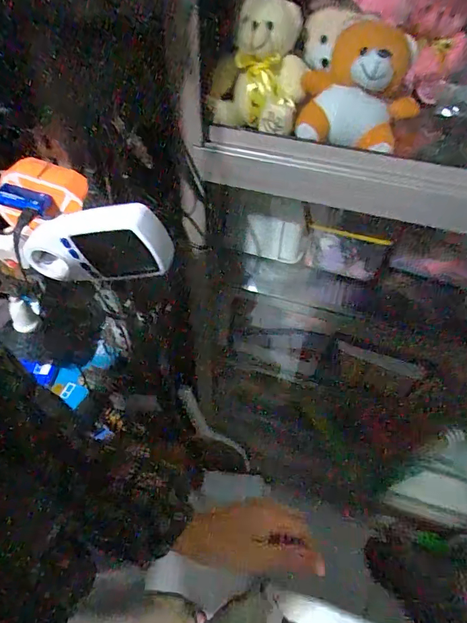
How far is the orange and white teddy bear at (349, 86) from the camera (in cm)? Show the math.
Edge pixels: (366, 17), (366, 150)
Physical size ≈ 15.2 cm
Apparent size = 150 − 17 = 133 px
Focal length ≈ 400 px
Depth = focal length × physical size / apparent size = 400 × 15.2 / 133 = 45.7 cm
